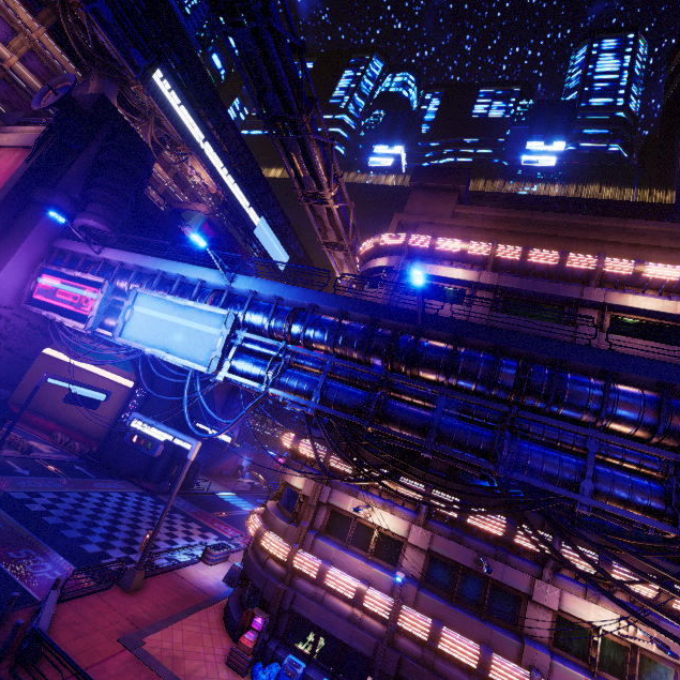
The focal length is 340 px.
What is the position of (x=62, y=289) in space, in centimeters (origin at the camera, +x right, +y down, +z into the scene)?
(-1696, -308, 2092)

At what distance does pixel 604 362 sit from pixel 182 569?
24.0m

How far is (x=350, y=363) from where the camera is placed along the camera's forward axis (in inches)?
588

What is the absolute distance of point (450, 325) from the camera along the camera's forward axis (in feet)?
44.6

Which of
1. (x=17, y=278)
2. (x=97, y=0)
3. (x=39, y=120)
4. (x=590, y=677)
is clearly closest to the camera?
(x=590, y=677)

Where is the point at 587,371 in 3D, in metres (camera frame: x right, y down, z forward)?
(8.93, 1.12, 12.39)

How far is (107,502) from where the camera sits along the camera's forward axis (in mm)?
26091

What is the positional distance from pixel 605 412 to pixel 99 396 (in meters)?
32.2

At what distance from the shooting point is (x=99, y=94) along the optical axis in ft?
85.6

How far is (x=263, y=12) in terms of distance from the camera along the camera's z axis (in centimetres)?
1403

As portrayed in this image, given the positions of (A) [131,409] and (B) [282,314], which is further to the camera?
(A) [131,409]

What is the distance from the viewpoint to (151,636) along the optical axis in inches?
553

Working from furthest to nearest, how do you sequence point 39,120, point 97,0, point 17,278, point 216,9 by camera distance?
point 97,0 > point 39,120 > point 17,278 > point 216,9

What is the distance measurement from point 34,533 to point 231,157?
53.2 m

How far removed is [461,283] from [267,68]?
14635 millimetres

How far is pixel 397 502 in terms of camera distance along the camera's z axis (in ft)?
54.1

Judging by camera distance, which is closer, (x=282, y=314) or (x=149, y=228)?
(x=282, y=314)

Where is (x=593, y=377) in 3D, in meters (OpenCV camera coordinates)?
(9.37, 1.38, 12.66)

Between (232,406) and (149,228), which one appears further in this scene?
(232,406)

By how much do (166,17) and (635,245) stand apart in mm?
51784

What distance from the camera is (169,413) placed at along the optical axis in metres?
36.9

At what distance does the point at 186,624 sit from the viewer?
15607mm

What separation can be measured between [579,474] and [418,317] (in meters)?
7.59
